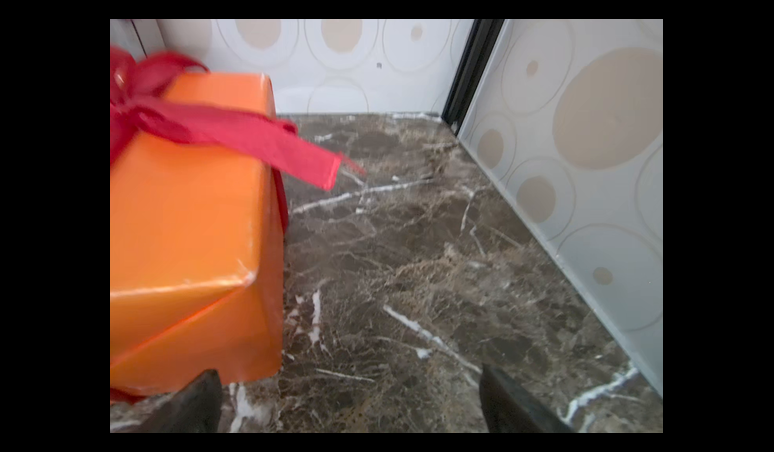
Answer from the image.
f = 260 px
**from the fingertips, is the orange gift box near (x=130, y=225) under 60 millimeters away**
No

